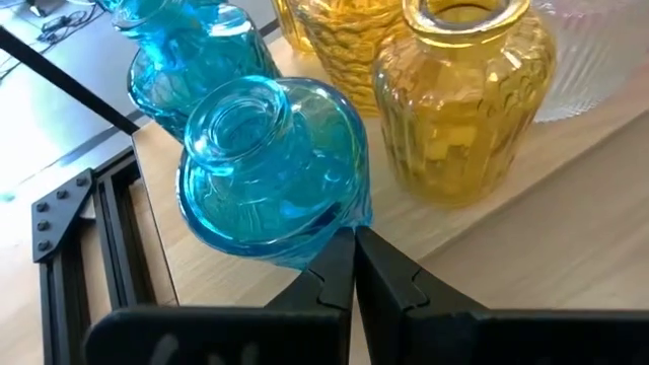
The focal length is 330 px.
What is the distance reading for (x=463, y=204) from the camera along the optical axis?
0.163m

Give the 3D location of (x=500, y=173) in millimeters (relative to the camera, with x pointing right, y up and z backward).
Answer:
(79, 5, -149)

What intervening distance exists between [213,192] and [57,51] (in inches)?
116.85

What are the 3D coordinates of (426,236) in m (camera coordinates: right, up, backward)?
(0.050, -0.026, -0.164)

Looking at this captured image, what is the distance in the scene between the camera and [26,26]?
8.115ft

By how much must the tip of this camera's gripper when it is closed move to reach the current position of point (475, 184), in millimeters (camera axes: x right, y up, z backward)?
(56, 20, -36)

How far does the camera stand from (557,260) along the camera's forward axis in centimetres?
18.4

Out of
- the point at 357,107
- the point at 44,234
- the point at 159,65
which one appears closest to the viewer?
the point at 159,65

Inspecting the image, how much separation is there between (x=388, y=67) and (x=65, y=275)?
0.282 meters

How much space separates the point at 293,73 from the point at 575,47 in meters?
0.165

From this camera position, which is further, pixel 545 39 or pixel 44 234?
pixel 44 234

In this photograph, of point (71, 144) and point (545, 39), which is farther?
point (71, 144)

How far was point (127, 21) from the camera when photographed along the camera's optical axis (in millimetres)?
111

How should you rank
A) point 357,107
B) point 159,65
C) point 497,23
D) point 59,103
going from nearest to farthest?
point 497,23 < point 159,65 < point 357,107 < point 59,103

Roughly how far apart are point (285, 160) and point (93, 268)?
244 mm

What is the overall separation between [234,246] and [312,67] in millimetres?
164

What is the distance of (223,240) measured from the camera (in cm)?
10.4

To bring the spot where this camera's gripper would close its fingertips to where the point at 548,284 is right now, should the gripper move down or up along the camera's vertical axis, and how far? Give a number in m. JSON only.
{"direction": "down", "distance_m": 0.036}

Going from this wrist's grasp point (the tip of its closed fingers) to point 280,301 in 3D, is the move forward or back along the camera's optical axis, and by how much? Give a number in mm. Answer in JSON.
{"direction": "back", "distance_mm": 49}

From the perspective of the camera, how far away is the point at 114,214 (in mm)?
260

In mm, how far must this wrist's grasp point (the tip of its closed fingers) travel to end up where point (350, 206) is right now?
12

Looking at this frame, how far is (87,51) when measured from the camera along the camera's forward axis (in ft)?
7.030

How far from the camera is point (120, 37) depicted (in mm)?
2107

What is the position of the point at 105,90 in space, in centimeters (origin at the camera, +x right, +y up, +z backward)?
(-129.3, 55.5, -190.6)

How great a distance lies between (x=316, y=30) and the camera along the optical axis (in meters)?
0.147

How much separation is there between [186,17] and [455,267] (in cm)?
18.6

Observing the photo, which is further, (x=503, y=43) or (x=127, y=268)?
(x=127, y=268)
